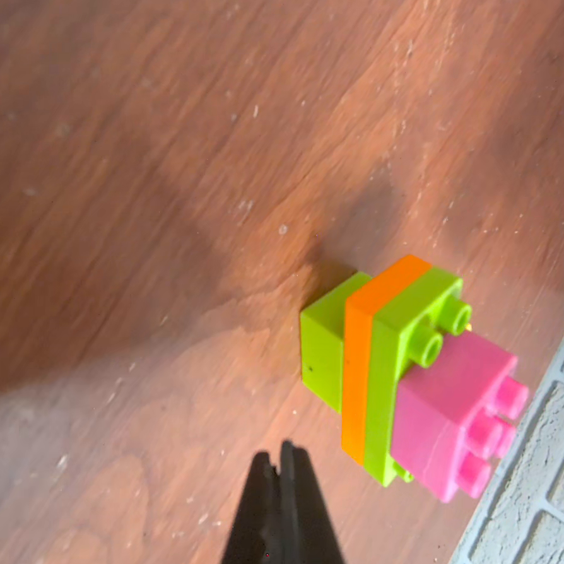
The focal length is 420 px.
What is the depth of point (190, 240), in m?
0.104
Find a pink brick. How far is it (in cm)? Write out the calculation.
Position in the image: (453, 398)
Edges: (416, 477), (496, 345)
Apparent span = √((496 - 416)² + (477 - 345)²) = 154 px
True span ≈ 4.4 cm
Distance = focal length × true span / apparent span = 420 × 4.4 / 154 = 12.0 cm
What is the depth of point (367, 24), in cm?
12.2
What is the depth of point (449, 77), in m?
0.160
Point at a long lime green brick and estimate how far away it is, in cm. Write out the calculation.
Position in the image: (428, 311)
Edges: (366, 469), (441, 268)
Apparent span = √((441 - 366)² + (469 - 268)²) = 215 px
True span ≈ 6.9 cm
Distance = focal length × true span / apparent span = 420 × 6.9 / 215 = 13.5 cm
